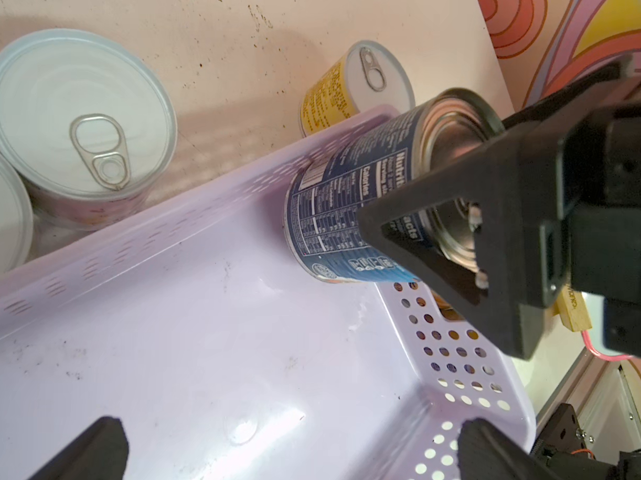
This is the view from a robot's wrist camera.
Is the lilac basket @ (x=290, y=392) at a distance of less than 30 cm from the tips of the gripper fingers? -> yes
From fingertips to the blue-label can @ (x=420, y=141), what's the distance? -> 12.1 cm
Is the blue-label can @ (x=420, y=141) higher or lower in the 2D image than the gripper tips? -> higher
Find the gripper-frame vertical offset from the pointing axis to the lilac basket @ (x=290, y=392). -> down 11.6 cm
